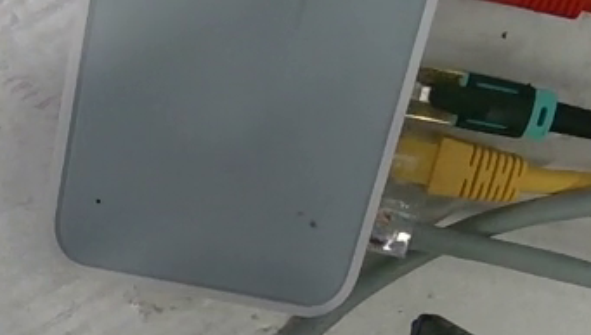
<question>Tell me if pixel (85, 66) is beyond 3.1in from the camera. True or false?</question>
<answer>true</answer>
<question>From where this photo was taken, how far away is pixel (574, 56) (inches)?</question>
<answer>about 7.6in</answer>
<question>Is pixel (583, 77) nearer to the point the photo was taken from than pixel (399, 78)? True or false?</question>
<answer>false</answer>
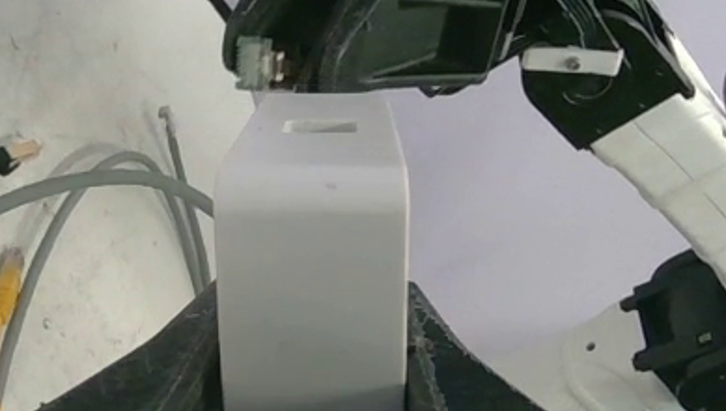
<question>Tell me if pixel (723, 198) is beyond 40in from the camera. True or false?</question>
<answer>false</answer>
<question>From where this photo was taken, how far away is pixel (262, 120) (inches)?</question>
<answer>about 4.6in</answer>
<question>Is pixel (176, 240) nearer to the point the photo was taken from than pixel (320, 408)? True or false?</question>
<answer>false</answer>
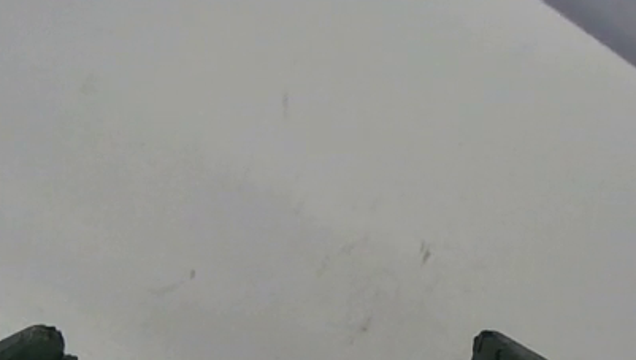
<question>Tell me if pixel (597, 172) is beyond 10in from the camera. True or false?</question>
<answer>true</answer>
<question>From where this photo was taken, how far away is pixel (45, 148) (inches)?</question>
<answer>about 13.5in</answer>
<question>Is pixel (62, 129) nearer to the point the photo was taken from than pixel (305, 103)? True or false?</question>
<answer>true</answer>
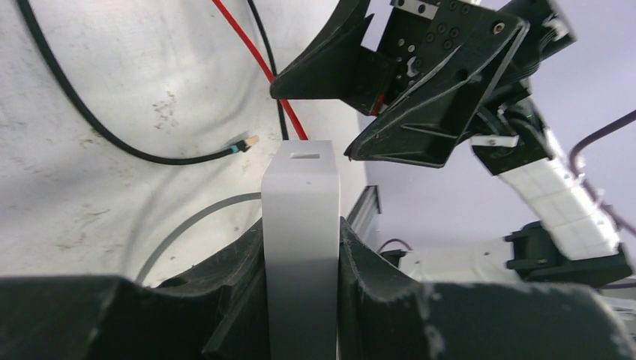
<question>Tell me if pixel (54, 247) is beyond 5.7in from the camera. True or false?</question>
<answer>true</answer>
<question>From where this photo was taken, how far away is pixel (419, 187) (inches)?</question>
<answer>about 33.9in</answer>
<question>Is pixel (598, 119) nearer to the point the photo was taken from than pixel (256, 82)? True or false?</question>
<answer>false</answer>
